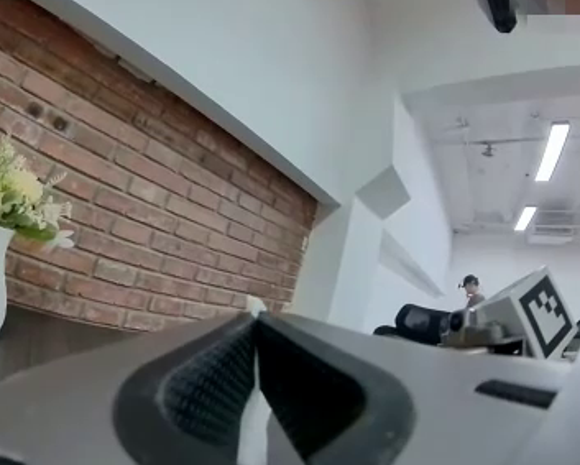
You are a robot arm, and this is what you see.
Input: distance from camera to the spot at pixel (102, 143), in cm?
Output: roughly 49.2 cm
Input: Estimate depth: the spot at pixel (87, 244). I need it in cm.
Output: roughly 50.1 cm
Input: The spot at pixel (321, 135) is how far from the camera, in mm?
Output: roughly 1014 mm
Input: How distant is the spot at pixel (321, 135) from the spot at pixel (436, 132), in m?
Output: roughly 2.689 m
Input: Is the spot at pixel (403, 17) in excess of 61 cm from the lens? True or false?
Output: true
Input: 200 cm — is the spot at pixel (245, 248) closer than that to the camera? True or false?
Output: true
